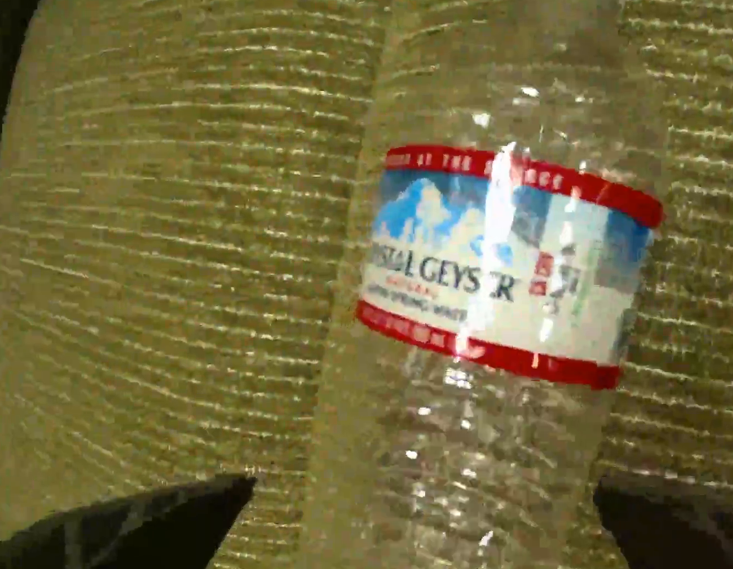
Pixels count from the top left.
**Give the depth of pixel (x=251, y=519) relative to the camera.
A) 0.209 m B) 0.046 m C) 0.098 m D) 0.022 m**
A

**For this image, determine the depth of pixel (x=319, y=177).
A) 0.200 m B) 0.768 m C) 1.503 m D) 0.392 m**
A

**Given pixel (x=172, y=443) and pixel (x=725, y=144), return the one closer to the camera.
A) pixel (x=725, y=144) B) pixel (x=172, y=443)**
A

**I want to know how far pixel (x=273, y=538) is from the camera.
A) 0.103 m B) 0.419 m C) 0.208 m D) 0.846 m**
C

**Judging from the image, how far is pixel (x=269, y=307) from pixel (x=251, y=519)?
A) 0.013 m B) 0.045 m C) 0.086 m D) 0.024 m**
C

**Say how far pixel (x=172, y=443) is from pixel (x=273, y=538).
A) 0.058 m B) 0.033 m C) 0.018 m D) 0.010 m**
A

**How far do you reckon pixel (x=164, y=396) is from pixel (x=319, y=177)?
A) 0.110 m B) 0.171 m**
A

